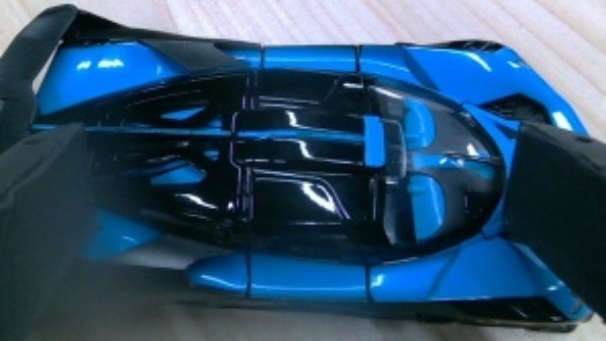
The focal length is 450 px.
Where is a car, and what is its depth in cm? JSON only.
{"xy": [309, 156], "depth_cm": 9.1}
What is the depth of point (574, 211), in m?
0.071
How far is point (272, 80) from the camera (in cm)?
10.3
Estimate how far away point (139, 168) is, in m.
0.097
